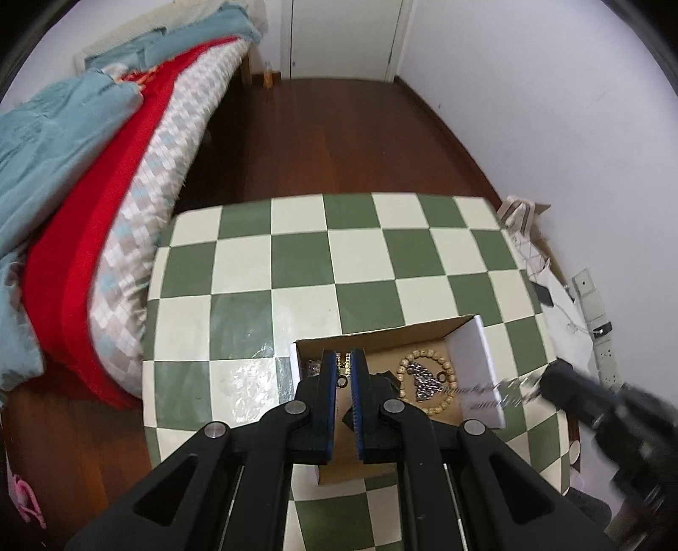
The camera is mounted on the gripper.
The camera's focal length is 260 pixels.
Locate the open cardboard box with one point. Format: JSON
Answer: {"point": [476, 364]}
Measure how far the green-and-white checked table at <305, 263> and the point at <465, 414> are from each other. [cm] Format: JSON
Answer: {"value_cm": 25.1}
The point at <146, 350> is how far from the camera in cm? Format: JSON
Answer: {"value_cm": 23.2}
